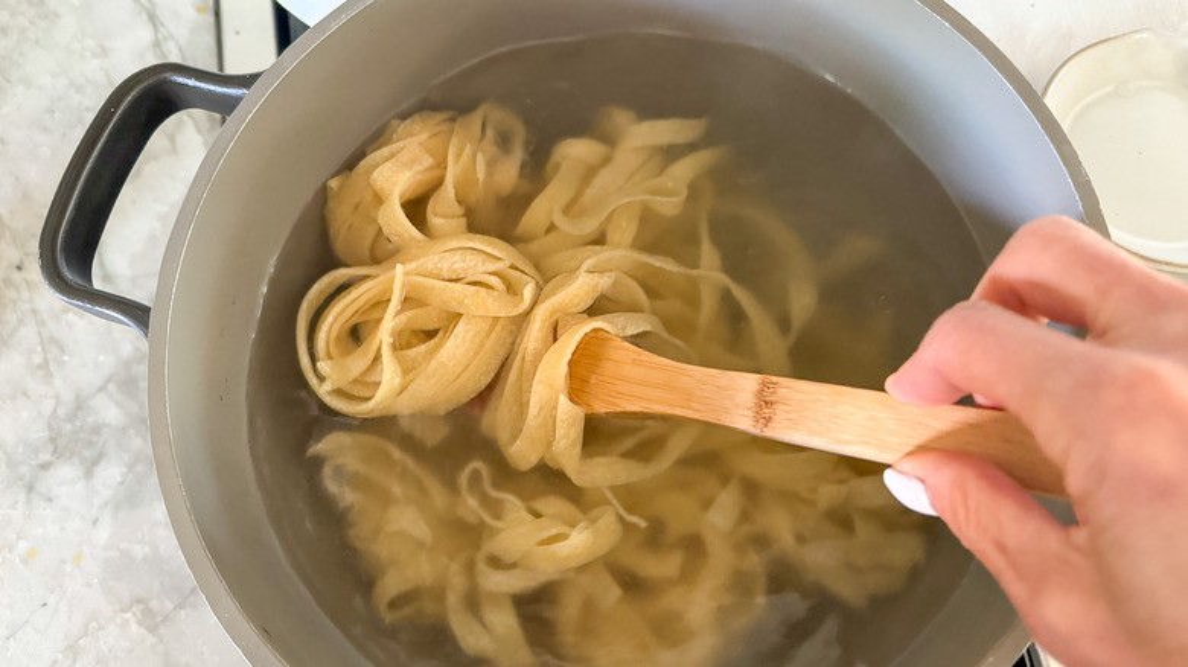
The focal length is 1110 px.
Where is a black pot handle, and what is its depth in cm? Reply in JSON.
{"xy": [114, 169], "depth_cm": 34.8}
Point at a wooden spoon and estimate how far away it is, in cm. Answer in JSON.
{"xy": [798, 411], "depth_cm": 31.9}
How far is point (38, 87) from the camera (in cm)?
43.7
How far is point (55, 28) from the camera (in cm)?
44.2
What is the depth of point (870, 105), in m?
0.411
